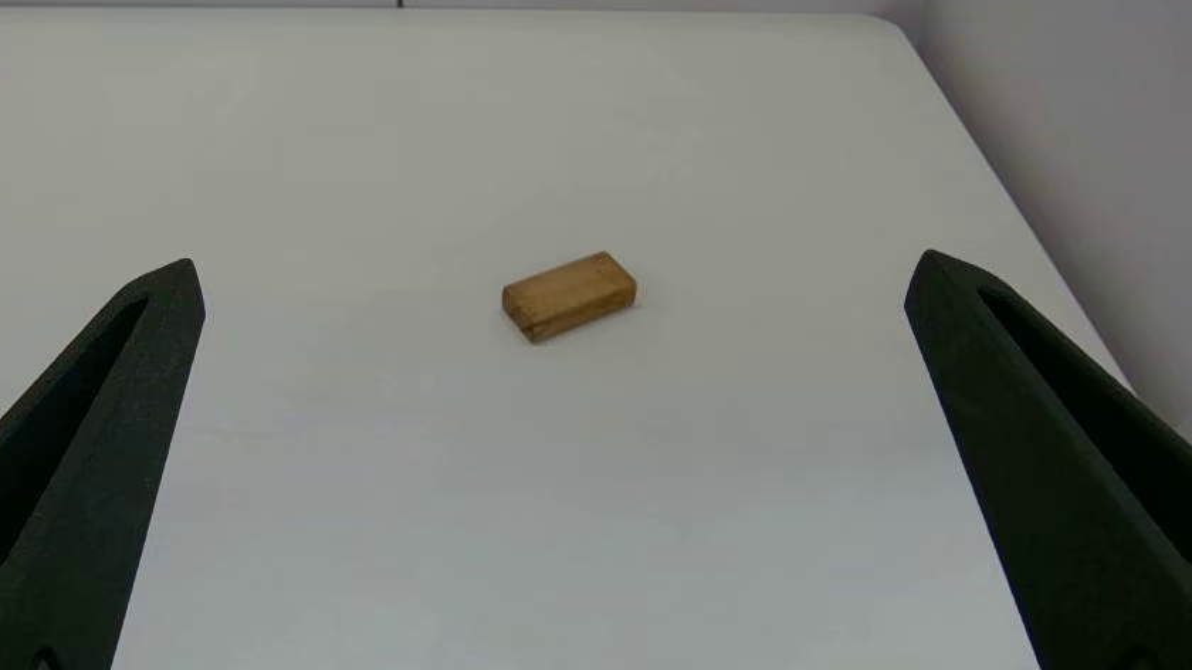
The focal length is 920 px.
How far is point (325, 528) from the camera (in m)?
0.363
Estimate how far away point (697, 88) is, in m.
0.623
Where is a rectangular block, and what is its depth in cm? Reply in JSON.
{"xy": [575, 291], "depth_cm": 44.1}
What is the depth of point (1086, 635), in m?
0.085
